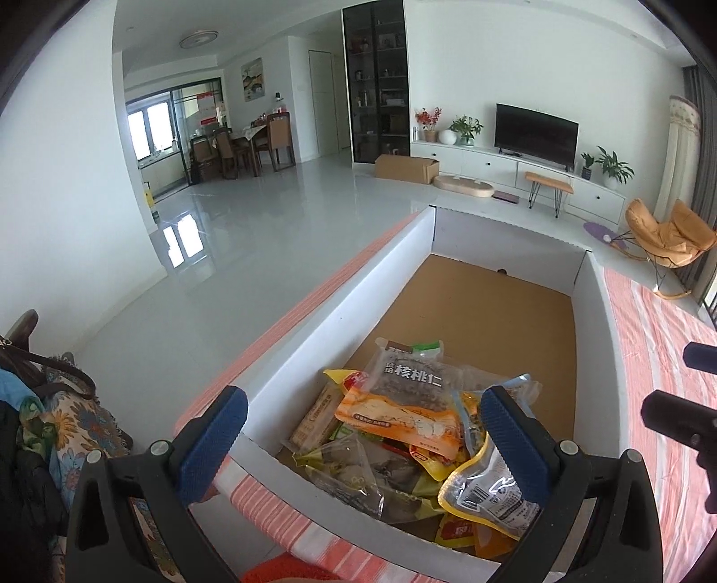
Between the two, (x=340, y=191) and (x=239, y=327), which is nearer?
(x=239, y=327)

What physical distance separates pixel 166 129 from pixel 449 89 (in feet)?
14.270

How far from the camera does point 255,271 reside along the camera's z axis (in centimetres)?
154.1

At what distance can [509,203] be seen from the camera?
2133 mm

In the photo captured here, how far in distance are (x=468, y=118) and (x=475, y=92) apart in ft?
1.043

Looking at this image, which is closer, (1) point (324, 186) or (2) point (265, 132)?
(1) point (324, 186)

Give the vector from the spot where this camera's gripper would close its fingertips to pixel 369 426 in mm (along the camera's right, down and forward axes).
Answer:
(5, 49, 54)

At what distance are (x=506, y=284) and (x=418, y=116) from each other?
2.904 meters

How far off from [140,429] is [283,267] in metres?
1.144

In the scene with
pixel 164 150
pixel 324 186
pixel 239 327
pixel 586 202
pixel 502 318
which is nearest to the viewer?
pixel 502 318

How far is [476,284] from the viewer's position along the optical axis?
0.388m

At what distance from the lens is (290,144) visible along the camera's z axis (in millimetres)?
3507

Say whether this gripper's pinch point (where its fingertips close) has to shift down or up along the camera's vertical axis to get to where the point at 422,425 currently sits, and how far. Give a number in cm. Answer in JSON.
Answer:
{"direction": "down", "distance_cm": 4.8}

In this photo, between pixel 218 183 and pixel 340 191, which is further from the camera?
pixel 218 183

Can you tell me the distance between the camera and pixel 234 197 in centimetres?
278.5

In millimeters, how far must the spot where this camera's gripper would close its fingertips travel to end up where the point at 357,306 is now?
161

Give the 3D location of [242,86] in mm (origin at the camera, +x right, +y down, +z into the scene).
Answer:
(-2030, -3772, 3227)

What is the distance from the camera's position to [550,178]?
1.915 m

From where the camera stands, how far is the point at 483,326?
1.052 feet

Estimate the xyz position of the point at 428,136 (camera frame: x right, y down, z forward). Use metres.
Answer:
(0.715, -1.873, 2.528)

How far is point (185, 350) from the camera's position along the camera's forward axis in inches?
42.95

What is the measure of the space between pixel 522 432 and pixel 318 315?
206 mm

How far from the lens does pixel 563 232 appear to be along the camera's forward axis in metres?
1.691

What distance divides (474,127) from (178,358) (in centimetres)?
309.9

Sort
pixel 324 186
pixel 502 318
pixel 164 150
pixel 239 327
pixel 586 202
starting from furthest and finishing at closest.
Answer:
pixel 164 150, pixel 324 186, pixel 586 202, pixel 239 327, pixel 502 318

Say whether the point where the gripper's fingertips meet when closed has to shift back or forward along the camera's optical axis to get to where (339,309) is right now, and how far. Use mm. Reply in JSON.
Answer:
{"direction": "forward", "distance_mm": 131}

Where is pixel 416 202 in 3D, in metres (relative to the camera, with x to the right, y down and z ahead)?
(0.456, -0.889, 2.161)
